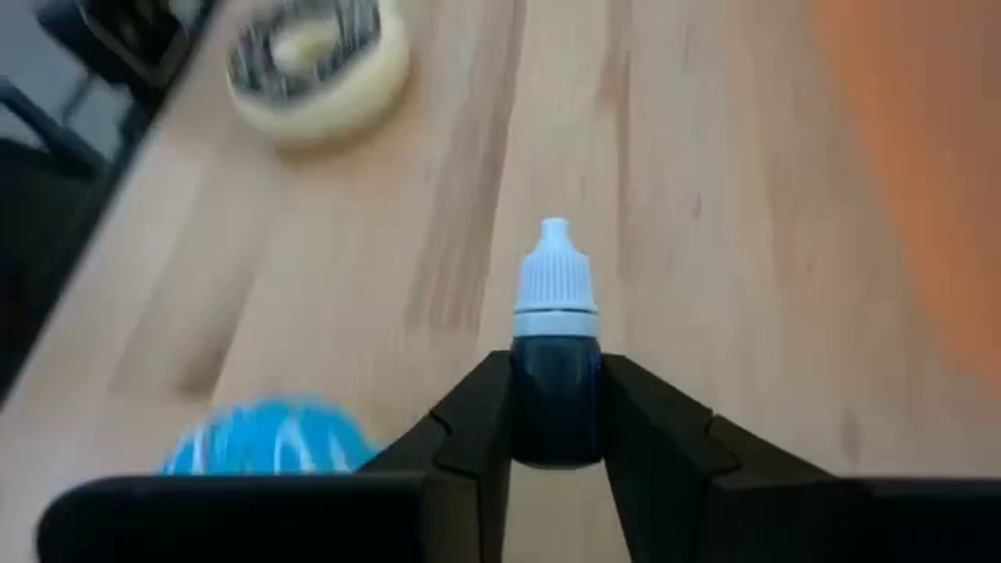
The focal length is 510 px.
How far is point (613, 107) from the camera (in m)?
0.200
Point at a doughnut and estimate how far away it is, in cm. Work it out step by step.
Position in the image: (321, 52)
Edges: (229, 71), (405, 71)
Span in pixels = 405 - 229 = 176 px
Actual span ≈ 7.6 cm
Distance = focal length * actual span / span in pixels = 510 * 7.6 / 176 = 22.0 cm
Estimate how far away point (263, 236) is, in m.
0.206
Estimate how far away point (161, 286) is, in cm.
20.5
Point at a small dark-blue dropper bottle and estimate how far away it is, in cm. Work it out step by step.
Position in the image: (554, 346)
Edges: (513, 343), (596, 342)
Span in pixels = sqrt((596 - 513)^2 + (343 - 342)^2) = 83 px
Actual span ≈ 1.6 cm
Distance = focal length * actual span / span in pixels = 510 * 1.6 / 83 = 9.8 cm
